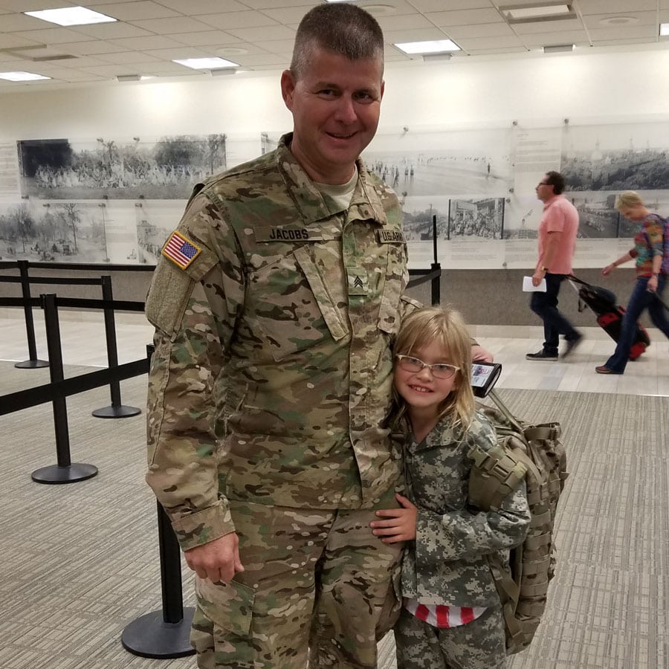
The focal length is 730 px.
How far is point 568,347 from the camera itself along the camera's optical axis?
27.2ft

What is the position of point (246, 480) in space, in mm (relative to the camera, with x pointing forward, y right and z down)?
(1666, -201, 334)

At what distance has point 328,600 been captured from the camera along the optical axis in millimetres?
1750

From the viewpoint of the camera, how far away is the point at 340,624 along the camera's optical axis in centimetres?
177

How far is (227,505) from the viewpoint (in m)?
1.58

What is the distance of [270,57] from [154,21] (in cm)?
197

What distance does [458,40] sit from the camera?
26.5ft

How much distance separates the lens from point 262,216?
1.59 meters

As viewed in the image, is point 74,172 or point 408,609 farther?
point 74,172

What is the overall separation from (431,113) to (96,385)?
738cm

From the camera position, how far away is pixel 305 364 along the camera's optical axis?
64.1 inches

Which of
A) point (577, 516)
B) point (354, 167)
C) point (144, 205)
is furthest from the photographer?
point (144, 205)

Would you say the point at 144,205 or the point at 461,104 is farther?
the point at 144,205

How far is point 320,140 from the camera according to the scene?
156cm

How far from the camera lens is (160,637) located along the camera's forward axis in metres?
2.83

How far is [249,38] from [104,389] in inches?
159

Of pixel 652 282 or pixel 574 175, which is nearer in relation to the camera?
pixel 652 282

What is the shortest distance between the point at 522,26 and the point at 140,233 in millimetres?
6341

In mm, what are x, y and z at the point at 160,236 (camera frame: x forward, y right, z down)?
(11078, -2647, -1485)

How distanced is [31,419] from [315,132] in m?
5.13

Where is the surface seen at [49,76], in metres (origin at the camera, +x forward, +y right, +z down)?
(10.18, -3.98, -3.59)

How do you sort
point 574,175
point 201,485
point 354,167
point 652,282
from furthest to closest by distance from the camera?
point 574,175
point 652,282
point 354,167
point 201,485

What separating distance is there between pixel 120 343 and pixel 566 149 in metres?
6.17
